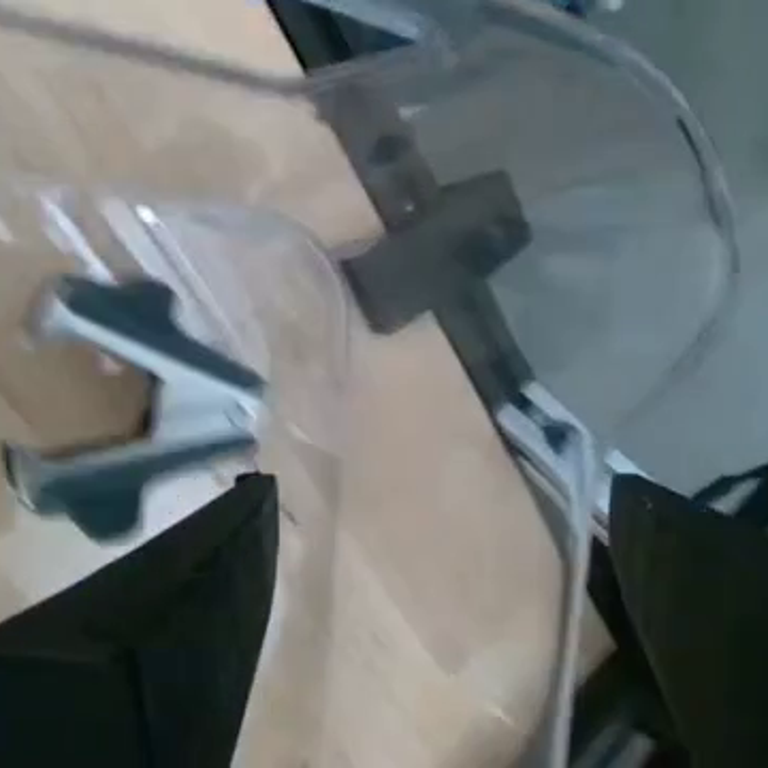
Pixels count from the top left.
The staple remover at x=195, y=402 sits 163 mm from the camera.
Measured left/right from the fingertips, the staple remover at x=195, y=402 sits 56 mm to the left.
